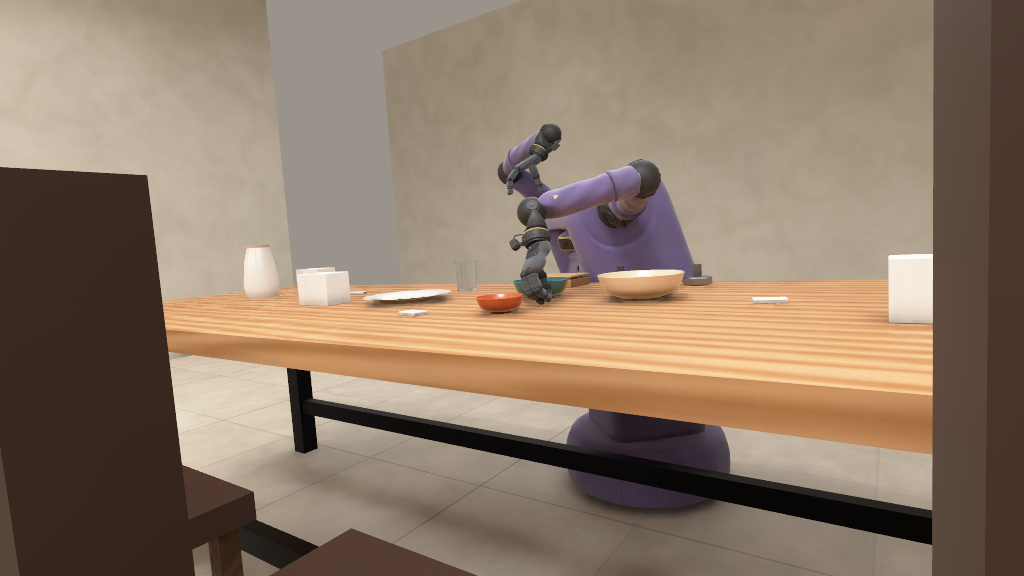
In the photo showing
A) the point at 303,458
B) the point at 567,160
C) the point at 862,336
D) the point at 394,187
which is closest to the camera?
the point at 862,336

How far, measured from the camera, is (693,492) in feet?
4.783

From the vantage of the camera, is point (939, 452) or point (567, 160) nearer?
point (939, 452)

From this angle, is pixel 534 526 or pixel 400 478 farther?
pixel 400 478

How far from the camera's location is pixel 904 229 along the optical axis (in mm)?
4449

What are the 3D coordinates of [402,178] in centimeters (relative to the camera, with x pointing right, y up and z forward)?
(-151.7, 151.7, 756.3)

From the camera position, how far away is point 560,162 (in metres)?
6.154

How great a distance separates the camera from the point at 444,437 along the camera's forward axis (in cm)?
195.7

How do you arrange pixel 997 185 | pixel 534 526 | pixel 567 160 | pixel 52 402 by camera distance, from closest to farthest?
pixel 997 185
pixel 52 402
pixel 534 526
pixel 567 160

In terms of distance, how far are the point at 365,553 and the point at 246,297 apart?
4.855 feet

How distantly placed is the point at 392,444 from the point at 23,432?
2437 mm

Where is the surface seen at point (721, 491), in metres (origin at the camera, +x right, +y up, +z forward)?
(0.543, -0.528, 1.415)

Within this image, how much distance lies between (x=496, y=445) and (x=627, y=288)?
0.909 meters

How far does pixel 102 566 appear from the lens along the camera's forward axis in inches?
7.46

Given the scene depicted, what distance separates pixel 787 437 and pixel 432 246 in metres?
5.699

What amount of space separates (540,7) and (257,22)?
119.20 inches

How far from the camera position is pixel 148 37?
16.002 ft

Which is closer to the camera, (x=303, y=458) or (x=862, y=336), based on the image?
(x=862, y=336)

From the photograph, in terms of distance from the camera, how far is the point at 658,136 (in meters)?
5.499

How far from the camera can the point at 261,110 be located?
5.755 meters

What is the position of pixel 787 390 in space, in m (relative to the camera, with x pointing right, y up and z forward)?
(0.256, -0.095, 0.506)

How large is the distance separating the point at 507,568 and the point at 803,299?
103.6cm

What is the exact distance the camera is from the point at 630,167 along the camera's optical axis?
4.258 ft
